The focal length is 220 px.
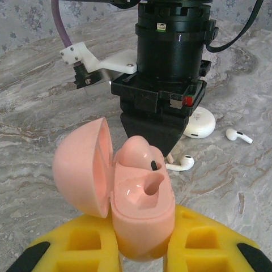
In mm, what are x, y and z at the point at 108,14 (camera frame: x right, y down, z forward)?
(-77, -331, 605)

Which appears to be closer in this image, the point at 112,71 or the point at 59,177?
the point at 59,177

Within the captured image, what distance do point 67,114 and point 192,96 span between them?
0.201 meters

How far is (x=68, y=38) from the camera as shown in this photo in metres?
0.210

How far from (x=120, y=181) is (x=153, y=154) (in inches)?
0.78

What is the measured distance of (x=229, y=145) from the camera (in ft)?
0.890

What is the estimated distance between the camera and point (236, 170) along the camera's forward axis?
0.246m

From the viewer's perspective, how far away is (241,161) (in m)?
0.255

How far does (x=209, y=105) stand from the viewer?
0.326 m

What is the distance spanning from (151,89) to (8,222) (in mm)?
181

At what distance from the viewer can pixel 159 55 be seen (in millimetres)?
175

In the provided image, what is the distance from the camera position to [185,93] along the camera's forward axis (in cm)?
16.8

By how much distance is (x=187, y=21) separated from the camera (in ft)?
0.521

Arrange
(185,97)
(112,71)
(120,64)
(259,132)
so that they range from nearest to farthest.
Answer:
1. (185,97)
2. (120,64)
3. (112,71)
4. (259,132)

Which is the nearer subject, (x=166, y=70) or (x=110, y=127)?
(x=166, y=70)

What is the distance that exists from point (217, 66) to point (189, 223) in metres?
0.391

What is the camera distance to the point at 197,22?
0.530ft

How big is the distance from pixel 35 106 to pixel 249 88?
335 millimetres

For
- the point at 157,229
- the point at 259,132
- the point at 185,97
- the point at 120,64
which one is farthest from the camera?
the point at 259,132

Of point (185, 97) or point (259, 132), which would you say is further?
point (259, 132)

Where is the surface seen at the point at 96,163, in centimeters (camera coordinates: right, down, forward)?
(-1.2, 0.9, 7.0)

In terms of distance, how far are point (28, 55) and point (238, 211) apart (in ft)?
1.498

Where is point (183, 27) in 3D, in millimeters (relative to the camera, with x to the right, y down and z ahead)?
(35, -79, 161)
